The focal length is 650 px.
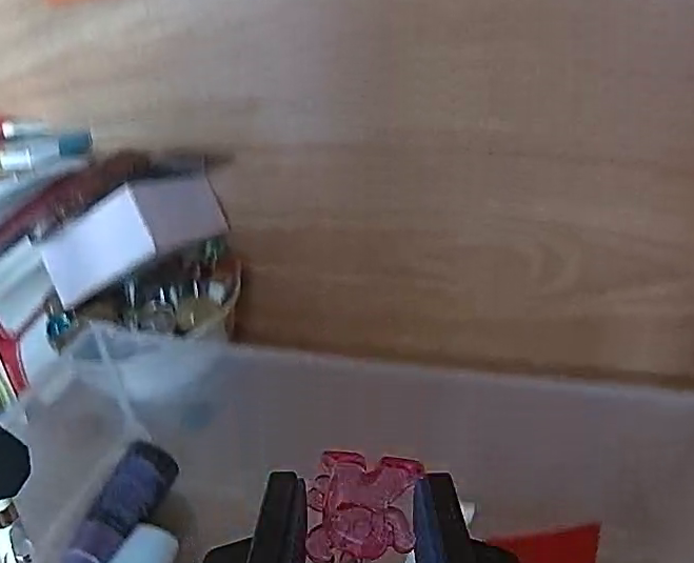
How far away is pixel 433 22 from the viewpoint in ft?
0.881

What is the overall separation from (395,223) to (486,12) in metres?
0.115

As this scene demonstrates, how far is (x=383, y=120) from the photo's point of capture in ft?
0.985

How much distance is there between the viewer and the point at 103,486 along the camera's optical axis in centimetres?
27.5

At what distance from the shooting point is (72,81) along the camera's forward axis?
0.345m

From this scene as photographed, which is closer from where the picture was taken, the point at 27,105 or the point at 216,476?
the point at 216,476

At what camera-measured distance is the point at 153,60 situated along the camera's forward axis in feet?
1.061

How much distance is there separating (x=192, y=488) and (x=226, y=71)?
0.668ft

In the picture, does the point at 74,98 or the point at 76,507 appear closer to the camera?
the point at 76,507

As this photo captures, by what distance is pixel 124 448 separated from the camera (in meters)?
0.291

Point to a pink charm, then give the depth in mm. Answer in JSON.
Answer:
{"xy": [358, 516], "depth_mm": 125}

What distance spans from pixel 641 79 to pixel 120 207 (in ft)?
0.783

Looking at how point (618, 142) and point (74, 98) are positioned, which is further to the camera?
point (74, 98)

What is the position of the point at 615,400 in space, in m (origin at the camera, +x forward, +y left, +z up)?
(0.202, -0.090, -0.039)

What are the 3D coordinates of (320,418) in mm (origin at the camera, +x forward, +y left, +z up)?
(251, 10, -53)

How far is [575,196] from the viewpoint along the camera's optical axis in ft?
0.938

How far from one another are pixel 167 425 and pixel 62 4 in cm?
24.0

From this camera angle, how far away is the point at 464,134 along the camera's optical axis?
29.1 centimetres
